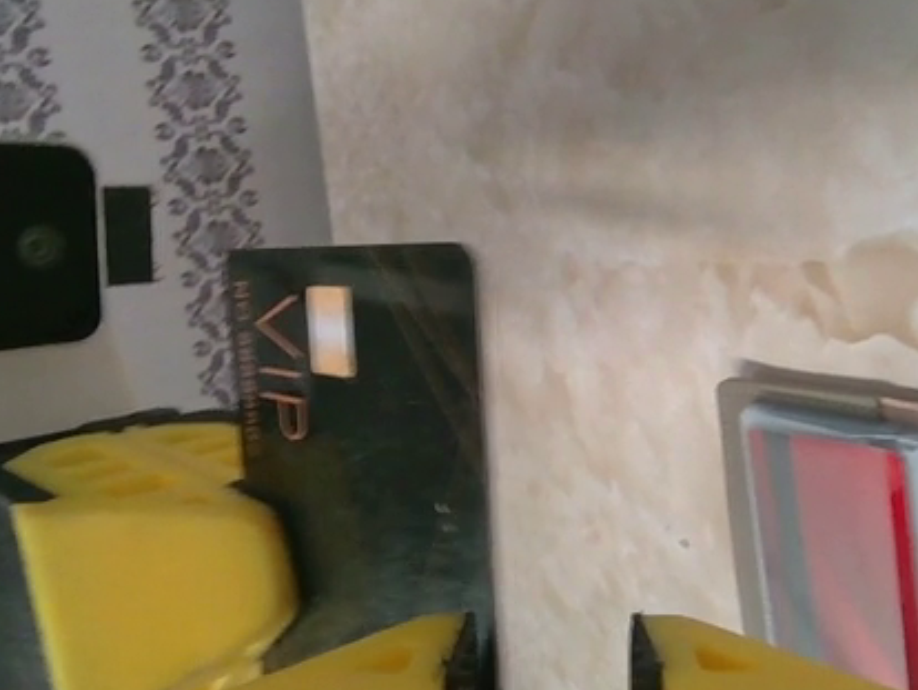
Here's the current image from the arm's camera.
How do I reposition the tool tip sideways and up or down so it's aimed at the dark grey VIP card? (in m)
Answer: 0.024 metres left, 0.026 metres up.
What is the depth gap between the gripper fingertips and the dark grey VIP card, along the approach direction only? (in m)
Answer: 0.025 metres.
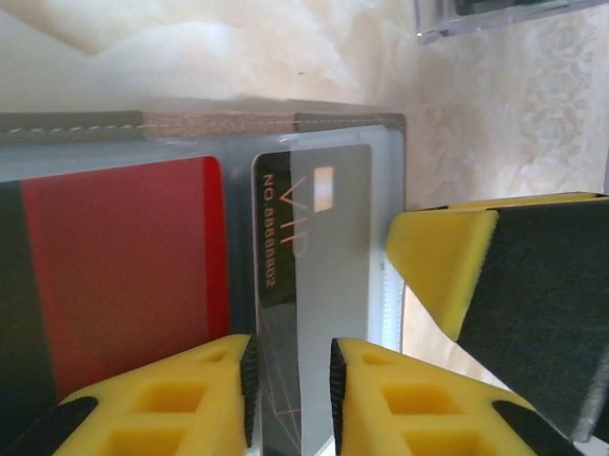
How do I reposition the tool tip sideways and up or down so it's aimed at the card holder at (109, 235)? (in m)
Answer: 0.031 metres left, 0.037 metres up.
